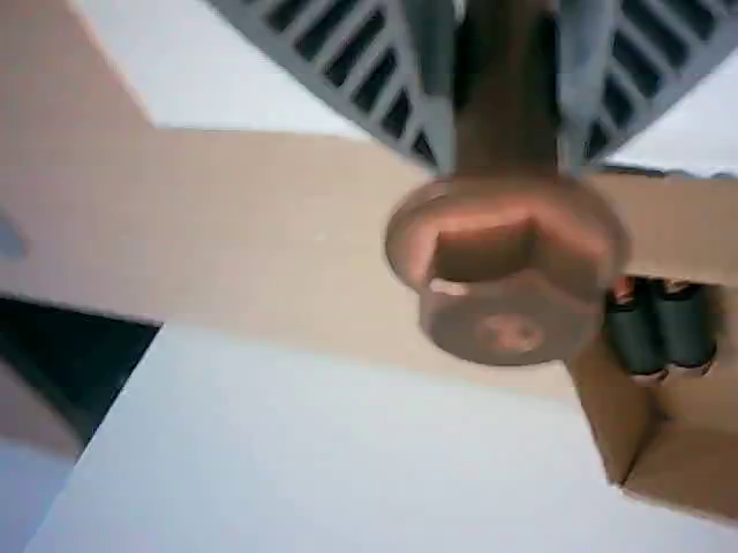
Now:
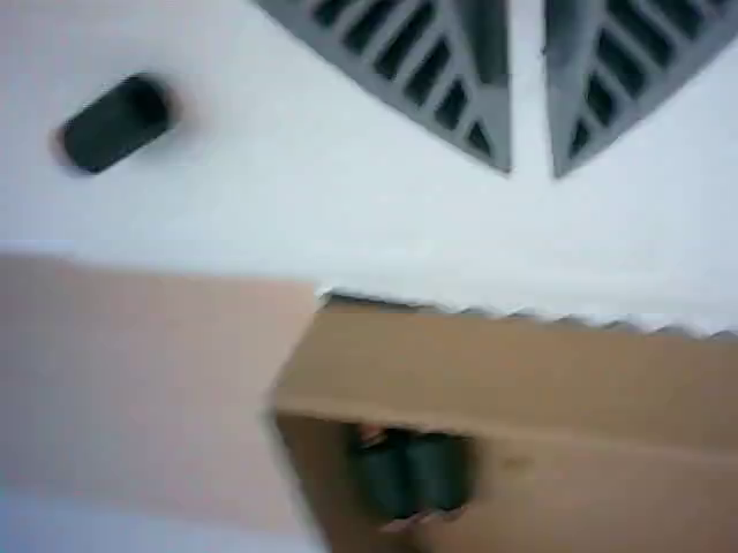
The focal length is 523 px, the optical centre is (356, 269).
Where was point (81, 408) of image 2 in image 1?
out of view
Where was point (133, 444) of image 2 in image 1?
out of view
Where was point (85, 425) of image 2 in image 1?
out of view
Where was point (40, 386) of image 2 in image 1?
out of view
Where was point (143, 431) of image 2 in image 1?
out of view
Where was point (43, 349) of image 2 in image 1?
out of view
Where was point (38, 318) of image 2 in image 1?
out of view
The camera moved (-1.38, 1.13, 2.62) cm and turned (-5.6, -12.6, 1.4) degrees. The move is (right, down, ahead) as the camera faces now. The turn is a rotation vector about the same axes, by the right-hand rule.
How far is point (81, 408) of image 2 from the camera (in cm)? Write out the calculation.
In image 1: out of view, so can't triangulate
Estimated depth: about 20.5 cm
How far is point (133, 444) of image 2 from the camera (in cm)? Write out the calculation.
In image 1: out of view, so can't triangulate
Estimated depth: about 20.5 cm
